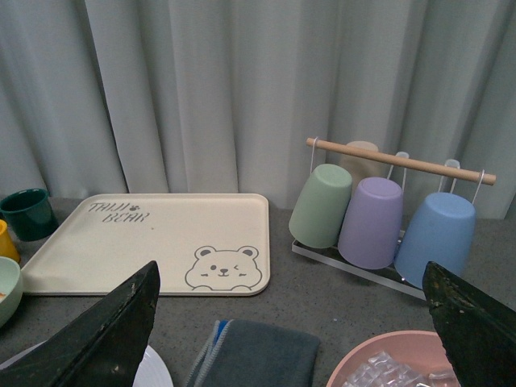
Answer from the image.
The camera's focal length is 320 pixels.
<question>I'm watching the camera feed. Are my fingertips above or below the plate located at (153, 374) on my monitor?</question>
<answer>Above</answer>
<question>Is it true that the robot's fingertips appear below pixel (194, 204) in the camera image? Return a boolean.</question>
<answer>True</answer>
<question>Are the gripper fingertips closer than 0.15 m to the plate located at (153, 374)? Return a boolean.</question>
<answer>False</answer>
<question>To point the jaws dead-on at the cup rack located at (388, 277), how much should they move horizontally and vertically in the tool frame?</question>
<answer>0.183 m to the right, then 0.269 m down</answer>
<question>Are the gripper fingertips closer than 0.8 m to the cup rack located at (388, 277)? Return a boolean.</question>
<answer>True</answer>
